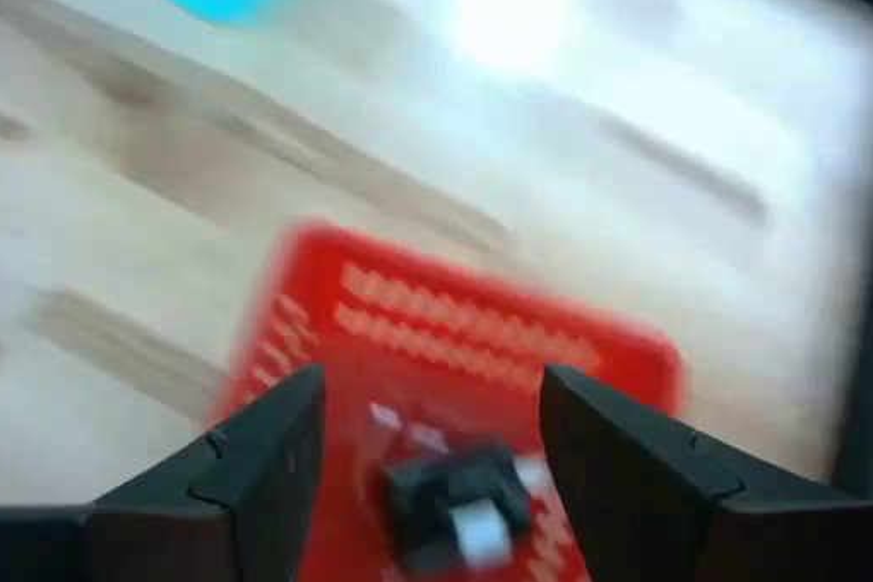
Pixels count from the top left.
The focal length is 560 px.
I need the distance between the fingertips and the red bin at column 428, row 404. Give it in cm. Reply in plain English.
Distance is 8.9cm.
